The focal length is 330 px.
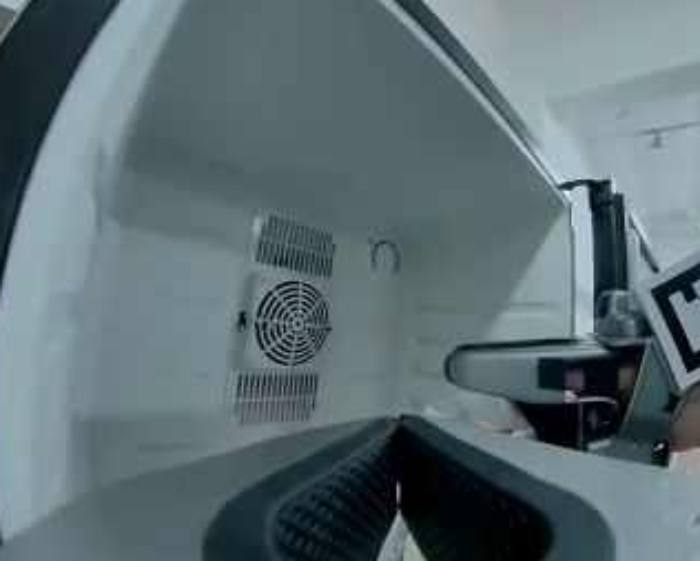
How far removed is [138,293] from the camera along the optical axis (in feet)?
0.806

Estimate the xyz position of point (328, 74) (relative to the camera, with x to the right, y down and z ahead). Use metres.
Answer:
(-0.015, -0.114, 0.166)

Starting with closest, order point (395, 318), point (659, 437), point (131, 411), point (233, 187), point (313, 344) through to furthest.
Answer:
point (659, 437) < point (131, 411) < point (233, 187) < point (313, 344) < point (395, 318)

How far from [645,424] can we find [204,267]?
1.087ft

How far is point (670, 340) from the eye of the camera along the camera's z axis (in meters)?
0.130

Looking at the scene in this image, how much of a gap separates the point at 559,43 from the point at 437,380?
1.808 metres

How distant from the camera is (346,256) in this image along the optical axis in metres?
0.382

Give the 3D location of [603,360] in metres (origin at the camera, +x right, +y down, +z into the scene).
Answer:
(0.147, 0.051, 0.162)

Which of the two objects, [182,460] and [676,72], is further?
[676,72]

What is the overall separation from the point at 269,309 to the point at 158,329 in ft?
0.326

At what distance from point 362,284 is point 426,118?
0.230 m

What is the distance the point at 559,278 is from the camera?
0.304 m

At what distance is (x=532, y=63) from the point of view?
1335 millimetres

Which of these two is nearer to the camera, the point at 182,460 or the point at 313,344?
the point at 182,460

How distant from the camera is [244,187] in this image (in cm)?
30.1

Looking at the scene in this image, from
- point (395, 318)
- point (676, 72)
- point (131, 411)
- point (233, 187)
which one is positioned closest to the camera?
point (131, 411)

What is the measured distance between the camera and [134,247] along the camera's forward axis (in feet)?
0.798

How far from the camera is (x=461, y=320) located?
0.381 meters

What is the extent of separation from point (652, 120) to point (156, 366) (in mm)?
3680

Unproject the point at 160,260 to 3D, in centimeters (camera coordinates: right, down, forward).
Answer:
(-15.3, -1.4, 25.7)

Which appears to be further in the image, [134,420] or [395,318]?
[395,318]

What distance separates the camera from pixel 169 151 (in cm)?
24.9

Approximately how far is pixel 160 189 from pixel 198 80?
116 mm
